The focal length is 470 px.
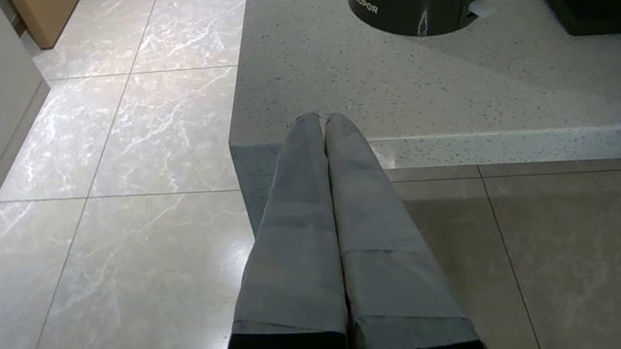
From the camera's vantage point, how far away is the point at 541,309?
1188 millimetres

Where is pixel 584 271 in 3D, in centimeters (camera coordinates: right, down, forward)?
(70.3, 24.7, 124.0)

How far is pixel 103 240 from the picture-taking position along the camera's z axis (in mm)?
1342

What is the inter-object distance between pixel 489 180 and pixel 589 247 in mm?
309

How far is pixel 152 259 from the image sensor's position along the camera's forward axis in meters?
1.298

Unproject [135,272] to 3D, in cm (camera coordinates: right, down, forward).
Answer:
(-48.5, 26.9, 127.3)

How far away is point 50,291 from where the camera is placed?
1242 mm

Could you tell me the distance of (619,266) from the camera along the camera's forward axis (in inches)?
48.95

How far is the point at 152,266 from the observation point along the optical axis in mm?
1285

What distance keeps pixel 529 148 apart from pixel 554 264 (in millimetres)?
1010

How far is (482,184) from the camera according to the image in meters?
1.420

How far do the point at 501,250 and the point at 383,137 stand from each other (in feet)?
3.427

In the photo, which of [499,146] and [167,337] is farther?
[167,337]

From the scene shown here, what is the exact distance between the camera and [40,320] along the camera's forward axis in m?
1.192

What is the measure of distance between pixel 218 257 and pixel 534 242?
2.830 ft

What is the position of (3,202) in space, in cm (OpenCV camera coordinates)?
(-99.2, 8.9, 144.7)

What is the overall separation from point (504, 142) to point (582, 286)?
103.3 centimetres

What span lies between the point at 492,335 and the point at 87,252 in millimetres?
1104

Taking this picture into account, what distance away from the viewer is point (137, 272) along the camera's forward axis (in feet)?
4.176

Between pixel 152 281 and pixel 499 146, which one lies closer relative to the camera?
pixel 499 146
